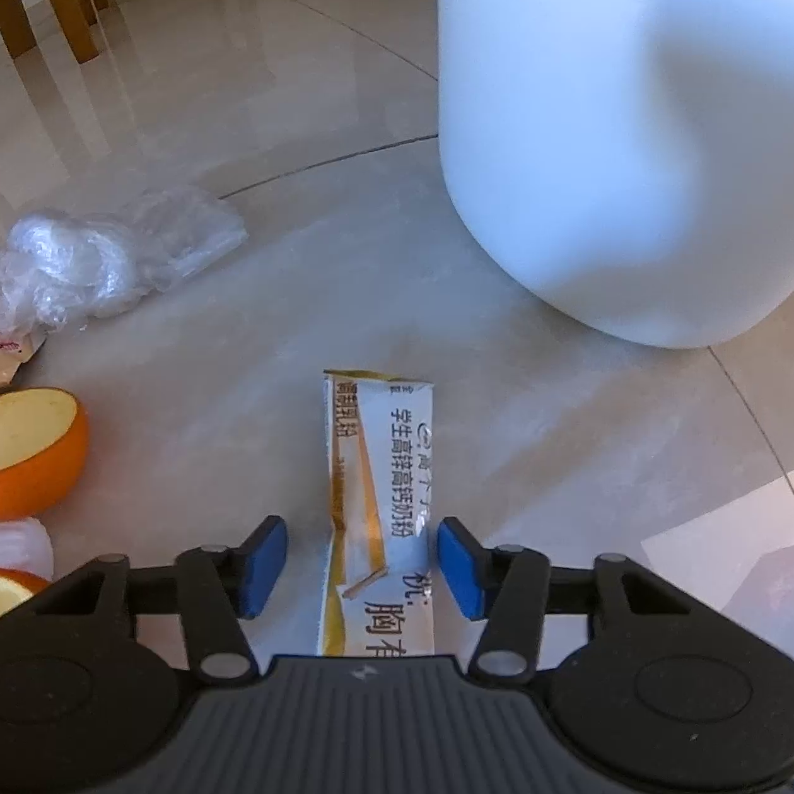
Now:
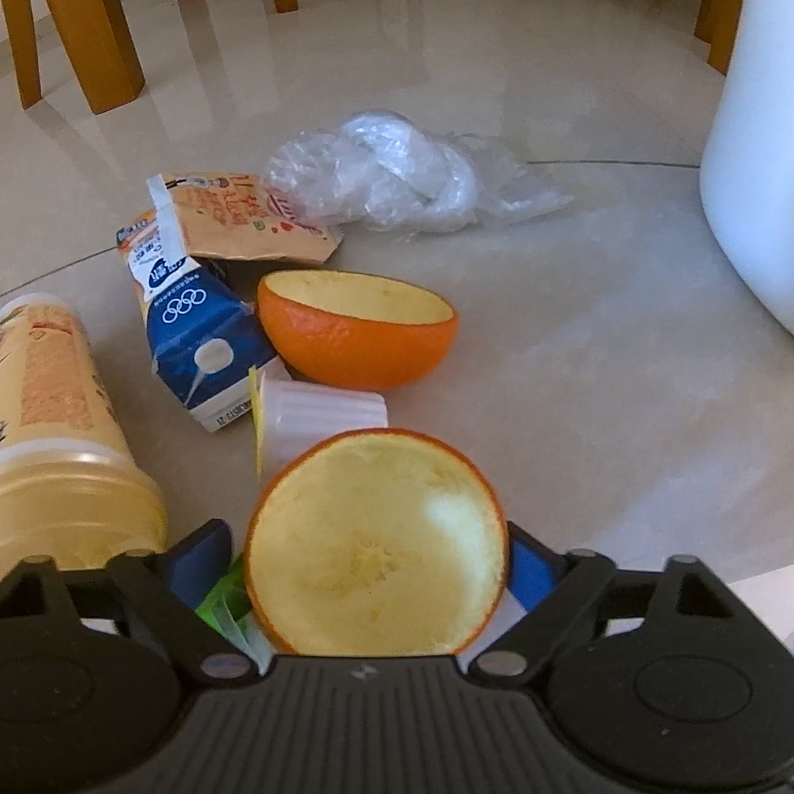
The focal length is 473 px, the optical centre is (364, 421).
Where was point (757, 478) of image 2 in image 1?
hidden
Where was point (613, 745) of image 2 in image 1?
on the gripper
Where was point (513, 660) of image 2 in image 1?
on the gripper
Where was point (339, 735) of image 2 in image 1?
on the gripper
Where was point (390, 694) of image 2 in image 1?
on the gripper
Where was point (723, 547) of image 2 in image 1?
hidden
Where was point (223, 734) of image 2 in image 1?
on the gripper
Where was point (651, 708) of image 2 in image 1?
on the gripper
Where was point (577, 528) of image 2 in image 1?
hidden
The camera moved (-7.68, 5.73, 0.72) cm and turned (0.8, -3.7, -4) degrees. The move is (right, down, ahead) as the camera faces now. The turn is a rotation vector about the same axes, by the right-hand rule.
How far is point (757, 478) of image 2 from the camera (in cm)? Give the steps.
Same point in image 1: hidden, so can't triangulate
Depth ≈ 15.0 cm
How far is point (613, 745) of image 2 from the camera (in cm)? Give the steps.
Same point in image 1: it moves with the camera, so can't triangulate
Depth ≈ 4.2 cm
